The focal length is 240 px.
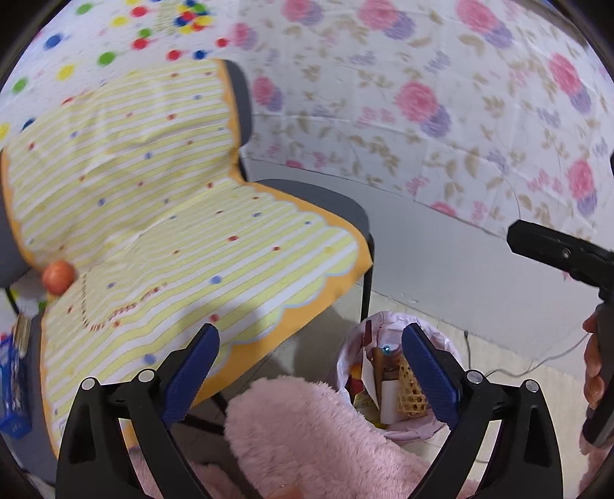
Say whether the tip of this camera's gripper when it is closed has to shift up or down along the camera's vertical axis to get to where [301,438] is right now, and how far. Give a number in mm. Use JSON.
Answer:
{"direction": "down", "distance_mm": 120}

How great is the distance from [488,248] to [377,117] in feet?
1.57

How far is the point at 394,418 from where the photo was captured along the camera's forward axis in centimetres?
40.2

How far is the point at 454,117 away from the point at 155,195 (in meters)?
0.72

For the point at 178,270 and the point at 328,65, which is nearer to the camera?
the point at 178,270

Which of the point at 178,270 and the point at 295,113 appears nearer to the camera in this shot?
the point at 178,270

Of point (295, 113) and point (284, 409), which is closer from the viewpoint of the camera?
point (284, 409)

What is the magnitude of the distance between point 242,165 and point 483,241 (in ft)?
2.29

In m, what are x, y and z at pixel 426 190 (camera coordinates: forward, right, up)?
(0.568, 0.320, 0.192)

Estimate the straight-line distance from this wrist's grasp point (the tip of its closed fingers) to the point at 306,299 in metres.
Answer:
0.17

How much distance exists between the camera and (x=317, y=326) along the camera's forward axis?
78.9 cm

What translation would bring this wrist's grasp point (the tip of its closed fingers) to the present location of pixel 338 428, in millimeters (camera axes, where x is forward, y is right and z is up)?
(56, 29, -127)

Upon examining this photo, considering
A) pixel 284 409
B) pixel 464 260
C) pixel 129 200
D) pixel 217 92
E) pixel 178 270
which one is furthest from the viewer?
pixel 464 260

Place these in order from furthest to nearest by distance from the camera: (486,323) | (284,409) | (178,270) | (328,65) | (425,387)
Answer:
(486,323), (328,65), (178,270), (284,409), (425,387)

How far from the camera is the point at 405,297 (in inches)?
32.70

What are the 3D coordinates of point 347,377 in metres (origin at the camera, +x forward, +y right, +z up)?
(0.439, 0.079, -0.237)

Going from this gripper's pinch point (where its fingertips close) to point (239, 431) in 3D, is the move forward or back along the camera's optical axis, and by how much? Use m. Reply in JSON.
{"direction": "forward", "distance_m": 0.041}

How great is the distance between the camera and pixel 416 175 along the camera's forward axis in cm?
55.9

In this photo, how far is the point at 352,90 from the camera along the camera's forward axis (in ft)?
1.67

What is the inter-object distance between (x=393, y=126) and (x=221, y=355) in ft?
2.04

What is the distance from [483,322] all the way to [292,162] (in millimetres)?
893

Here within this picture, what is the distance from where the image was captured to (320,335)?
2.509 ft

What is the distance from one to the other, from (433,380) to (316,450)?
0.15m

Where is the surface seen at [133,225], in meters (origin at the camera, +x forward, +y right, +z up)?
(0.407, -0.382, 0.079)

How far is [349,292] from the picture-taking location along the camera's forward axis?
35.56 inches

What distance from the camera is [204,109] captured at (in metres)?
0.41

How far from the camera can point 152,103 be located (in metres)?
0.33
